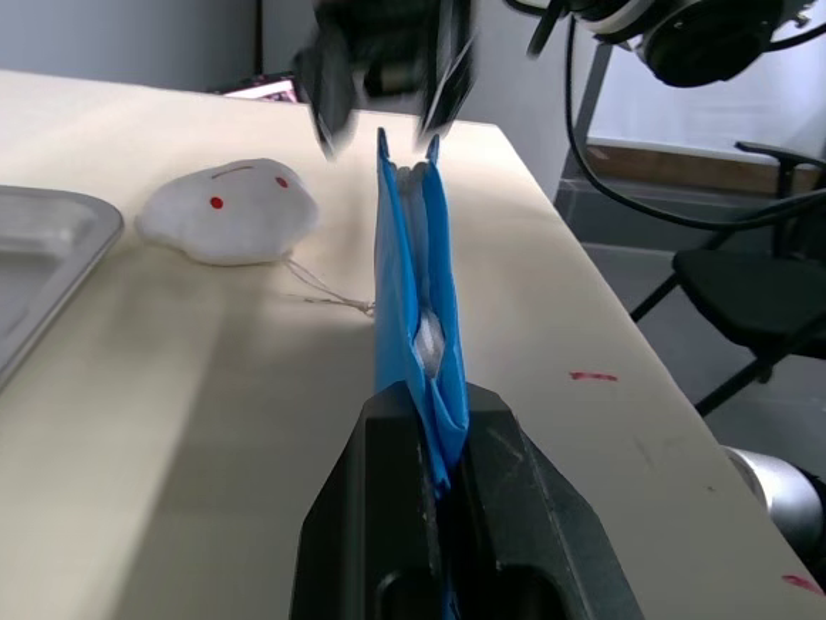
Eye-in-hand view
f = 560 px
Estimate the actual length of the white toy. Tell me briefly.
around 0.093 m
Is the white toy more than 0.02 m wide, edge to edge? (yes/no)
Yes
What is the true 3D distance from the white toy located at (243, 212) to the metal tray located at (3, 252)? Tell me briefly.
Straight line: 0.130 m.
